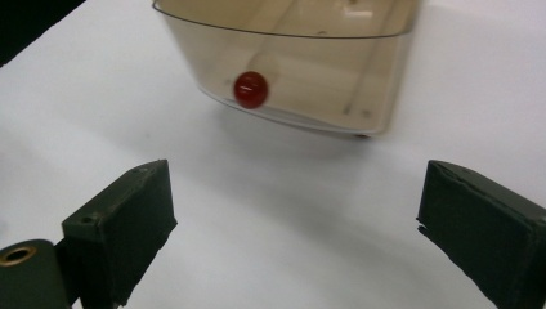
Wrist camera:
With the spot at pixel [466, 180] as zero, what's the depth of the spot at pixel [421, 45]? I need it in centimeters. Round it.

about 13 centimetres

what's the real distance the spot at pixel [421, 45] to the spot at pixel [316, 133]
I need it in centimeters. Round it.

about 11 centimetres

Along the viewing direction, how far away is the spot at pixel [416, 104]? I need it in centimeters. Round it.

about 18 centimetres

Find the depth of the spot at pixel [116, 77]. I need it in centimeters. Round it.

about 25 centimetres

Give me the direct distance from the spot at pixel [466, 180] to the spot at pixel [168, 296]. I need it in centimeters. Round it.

about 14 centimetres

